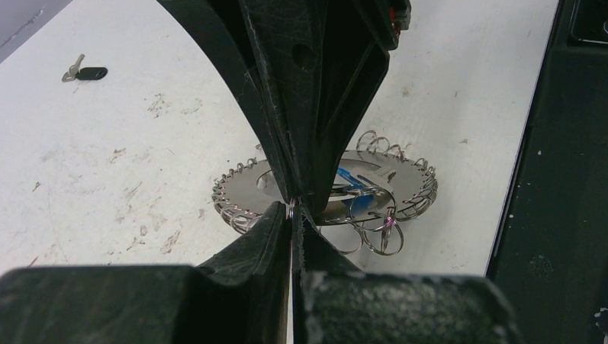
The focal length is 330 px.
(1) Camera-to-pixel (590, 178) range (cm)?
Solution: It's 22.7 centimeters away.
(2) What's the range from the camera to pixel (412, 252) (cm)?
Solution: The camera is 22.9 centimeters from pixel (412, 252).
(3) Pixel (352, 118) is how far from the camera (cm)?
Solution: Maybe 15.1 centimeters.
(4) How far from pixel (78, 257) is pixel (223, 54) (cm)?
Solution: I'd say 27.1 centimeters.
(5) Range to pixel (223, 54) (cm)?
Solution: Depth: 11.5 centimeters.
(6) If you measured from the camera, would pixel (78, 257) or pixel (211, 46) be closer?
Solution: Pixel (211, 46), it seems.
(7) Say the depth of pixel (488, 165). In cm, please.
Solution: It's 24.8 centimeters away.
